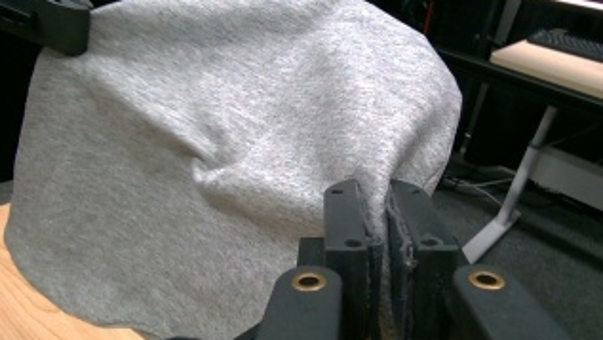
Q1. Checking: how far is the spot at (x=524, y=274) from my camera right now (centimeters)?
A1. 138.8

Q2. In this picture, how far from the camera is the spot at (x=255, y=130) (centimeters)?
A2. 18.0

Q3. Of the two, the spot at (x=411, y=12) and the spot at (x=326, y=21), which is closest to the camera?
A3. spot at (x=326, y=21)

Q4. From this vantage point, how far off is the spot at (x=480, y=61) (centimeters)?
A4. 92.6

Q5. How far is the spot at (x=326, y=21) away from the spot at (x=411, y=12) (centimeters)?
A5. 174.7

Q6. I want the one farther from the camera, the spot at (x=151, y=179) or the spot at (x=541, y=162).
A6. spot at (x=541, y=162)

